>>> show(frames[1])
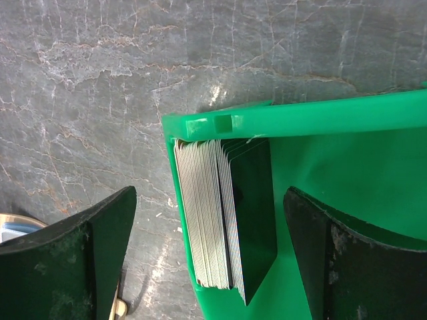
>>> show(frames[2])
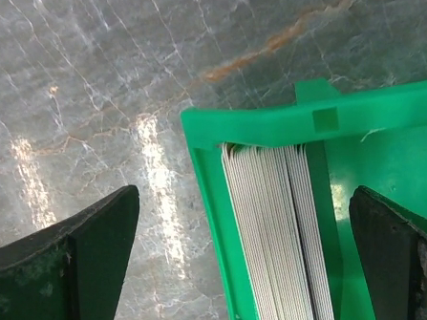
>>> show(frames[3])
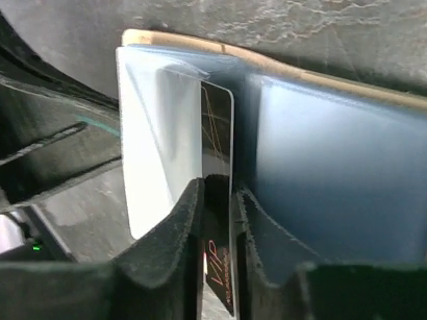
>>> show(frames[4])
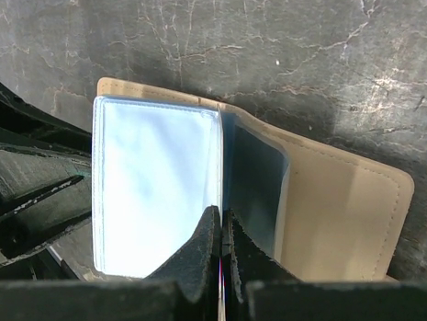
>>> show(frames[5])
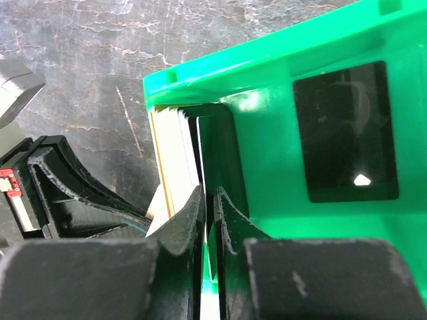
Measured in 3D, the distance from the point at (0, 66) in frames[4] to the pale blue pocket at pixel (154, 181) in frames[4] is 27.2 cm.
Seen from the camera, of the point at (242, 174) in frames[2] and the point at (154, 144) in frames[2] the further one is the point at (154, 144) in frames[2].
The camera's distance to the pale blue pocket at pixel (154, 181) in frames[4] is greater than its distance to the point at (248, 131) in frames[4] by 2.7 cm.
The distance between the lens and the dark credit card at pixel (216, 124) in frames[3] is 13.7 cm.
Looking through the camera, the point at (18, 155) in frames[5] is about 17.4 cm away.
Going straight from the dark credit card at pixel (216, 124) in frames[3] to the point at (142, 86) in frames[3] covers 4.3 cm.
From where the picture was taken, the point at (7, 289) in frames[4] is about 3.5 cm away.
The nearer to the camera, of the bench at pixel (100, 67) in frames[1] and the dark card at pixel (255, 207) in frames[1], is the dark card.
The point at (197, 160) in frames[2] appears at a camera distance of 16.0 cm.
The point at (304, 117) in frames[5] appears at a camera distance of 17.3 cm.
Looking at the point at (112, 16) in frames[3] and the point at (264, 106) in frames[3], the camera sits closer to the point at (264, 106) in frames[3].
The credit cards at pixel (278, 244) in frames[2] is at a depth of 14.2 cm.
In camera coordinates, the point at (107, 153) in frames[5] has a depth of 26.2 cm.
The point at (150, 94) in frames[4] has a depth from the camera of 19.4 cm.
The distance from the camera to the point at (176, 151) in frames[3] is 16.4 cm.
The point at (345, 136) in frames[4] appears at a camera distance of 13.1 cm.
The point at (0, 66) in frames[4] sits 35.9 cm from the camera.
